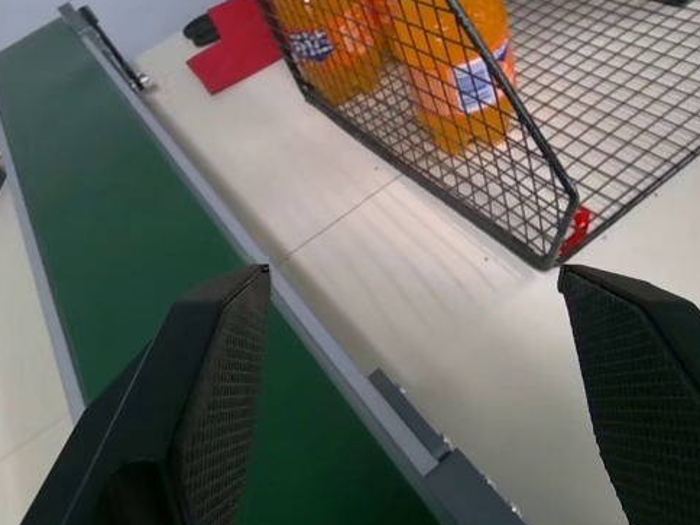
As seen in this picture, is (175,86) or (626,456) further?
(175,86)

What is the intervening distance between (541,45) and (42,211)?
343mm

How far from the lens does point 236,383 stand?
0.080 m

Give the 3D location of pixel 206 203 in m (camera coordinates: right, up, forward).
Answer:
(-0.076, 0.032, 0.304)

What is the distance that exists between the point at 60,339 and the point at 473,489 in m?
0.195

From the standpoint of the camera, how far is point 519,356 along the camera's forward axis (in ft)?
0.834

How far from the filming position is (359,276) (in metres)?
0.316

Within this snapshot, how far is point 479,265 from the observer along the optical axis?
29.3 cm

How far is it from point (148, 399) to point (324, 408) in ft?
0.418

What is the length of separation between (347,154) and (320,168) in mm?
21

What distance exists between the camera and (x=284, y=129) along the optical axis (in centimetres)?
42.5

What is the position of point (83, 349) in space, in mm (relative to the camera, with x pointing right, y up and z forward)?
(-114, -37, 247)

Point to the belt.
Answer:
[103,219]

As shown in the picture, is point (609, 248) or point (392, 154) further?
point (392, 154)

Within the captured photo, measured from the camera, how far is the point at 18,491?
31.2cm

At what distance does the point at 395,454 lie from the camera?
17.1cm

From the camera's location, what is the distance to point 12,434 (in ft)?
1.110

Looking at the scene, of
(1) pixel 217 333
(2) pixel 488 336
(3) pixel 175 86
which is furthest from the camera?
(3) pixel 175 86
